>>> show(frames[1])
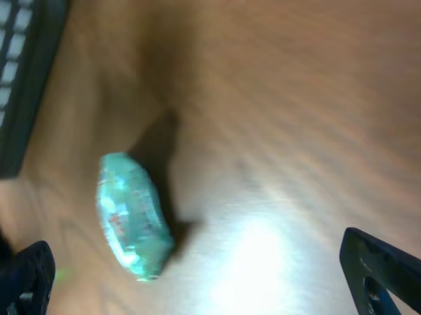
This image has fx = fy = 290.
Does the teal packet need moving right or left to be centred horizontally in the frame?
right
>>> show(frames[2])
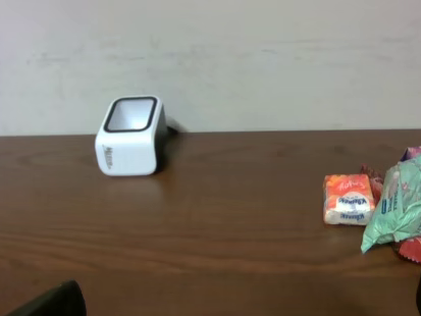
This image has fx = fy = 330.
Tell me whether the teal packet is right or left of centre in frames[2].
right
